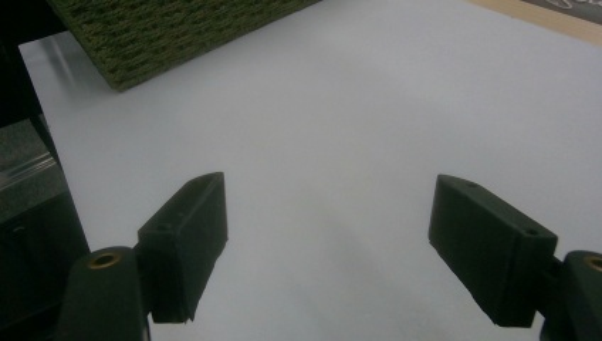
1. Which is closer to the camera if you compare point (179, 110) and point (183, 299)?
point (183, 299)
2. Order point (357, 313) and point (125, 228) by distance to the camera: which is closest?
point (357, 313)
3. I'm trying to figure out how much farther back point (450, 137) is than point (459, 299). Any idea? Use centimeters. Digits only.
7.9
4. Say the depth of point (98, 257). Use centimeters. Digits only.
6.6
5. If you stretched a string from point (125, 228) straight to point (179, 110), how long would it be? Use centimeters. Digits only.
13.2
6. Tell me how far it is between point (98, 257) and point (357, 313). Use centimeters. Digits only.
15.7
